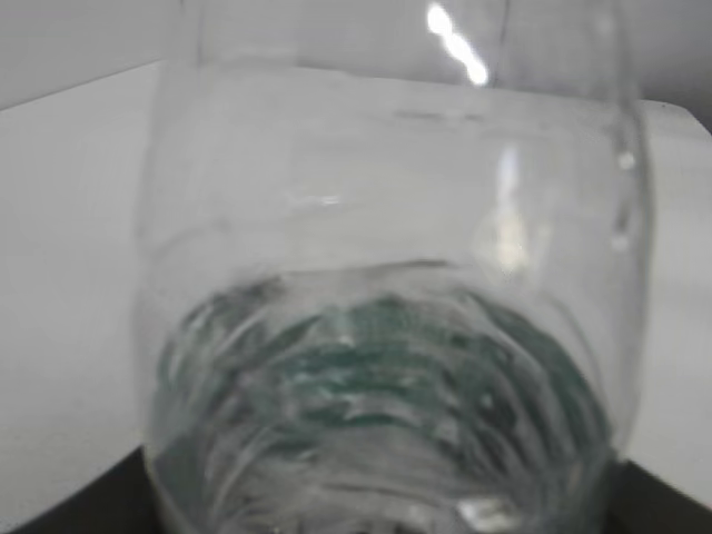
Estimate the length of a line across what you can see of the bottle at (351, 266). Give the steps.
Real size ≈ 28.0 cm
Edge pixels: (145, 266), (646, 266)
Size in pixels = 646 − 145 = 501 px
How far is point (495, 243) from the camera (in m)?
0.332
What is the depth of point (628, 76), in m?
0.606
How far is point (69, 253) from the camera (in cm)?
27.3
